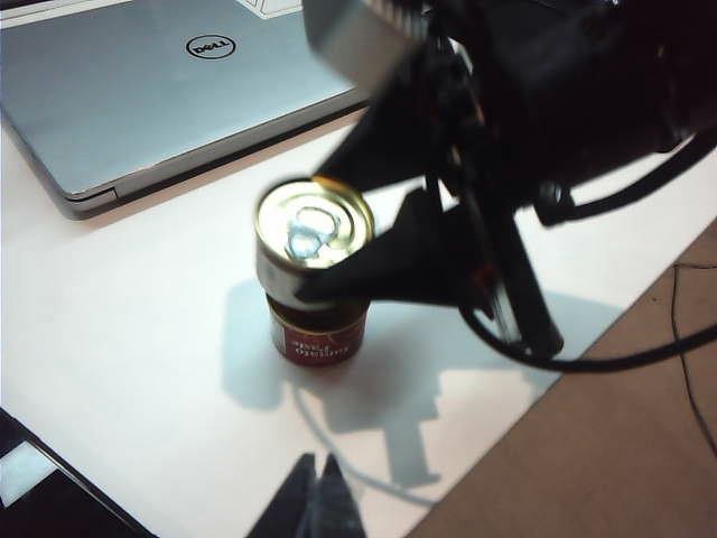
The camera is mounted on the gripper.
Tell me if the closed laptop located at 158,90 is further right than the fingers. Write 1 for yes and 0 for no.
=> 0
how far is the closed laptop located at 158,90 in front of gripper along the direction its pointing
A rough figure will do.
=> 32 centimetres in the pointing direction.
